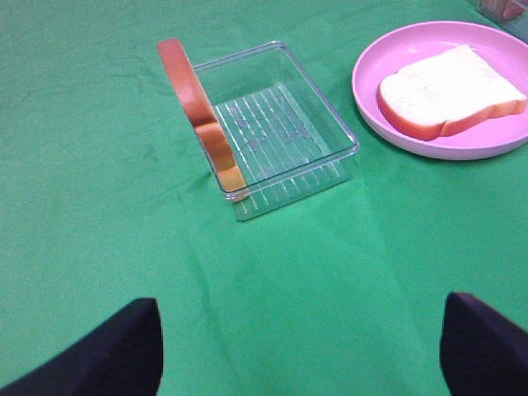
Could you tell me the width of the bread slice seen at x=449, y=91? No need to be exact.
about 13 cm

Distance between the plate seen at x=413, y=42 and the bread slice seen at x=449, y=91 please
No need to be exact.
about 10 cm

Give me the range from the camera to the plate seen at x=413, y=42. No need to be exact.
about 56 cm

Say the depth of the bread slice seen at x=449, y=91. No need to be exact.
about 49 cm

